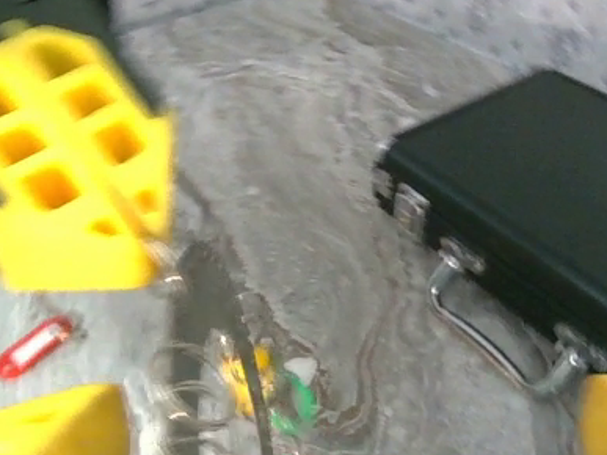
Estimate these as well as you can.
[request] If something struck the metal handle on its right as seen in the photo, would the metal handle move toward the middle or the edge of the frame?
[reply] the middle
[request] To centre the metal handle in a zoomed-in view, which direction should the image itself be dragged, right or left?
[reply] left
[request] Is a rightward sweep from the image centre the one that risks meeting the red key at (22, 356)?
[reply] no
